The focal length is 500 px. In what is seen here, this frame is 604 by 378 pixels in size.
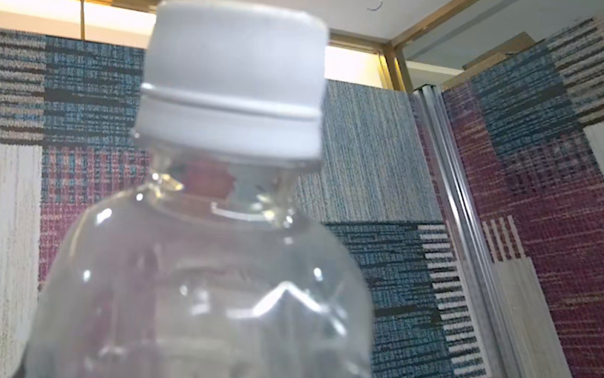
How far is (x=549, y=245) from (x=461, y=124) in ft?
0.703

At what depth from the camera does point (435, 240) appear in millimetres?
906

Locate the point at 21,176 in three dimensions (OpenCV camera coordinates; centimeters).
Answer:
(-29.9, -0.8, 49.0)

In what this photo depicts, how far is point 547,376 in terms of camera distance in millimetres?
876

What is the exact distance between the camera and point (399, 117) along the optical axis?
93.5cm

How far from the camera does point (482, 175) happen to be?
0.926m

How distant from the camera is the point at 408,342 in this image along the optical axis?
809 mm

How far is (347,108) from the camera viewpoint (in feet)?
2.785

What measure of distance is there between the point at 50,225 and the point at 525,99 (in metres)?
0.718

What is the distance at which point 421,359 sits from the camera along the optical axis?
2.690 feet

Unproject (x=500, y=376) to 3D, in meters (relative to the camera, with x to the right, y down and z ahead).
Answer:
(0.274, 0.245, 0.903)

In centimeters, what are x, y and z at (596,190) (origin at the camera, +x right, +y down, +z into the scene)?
(37.9, -1.2, 80.2)

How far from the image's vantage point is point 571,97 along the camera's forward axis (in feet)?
2.656

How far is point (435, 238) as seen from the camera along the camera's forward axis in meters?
0.907
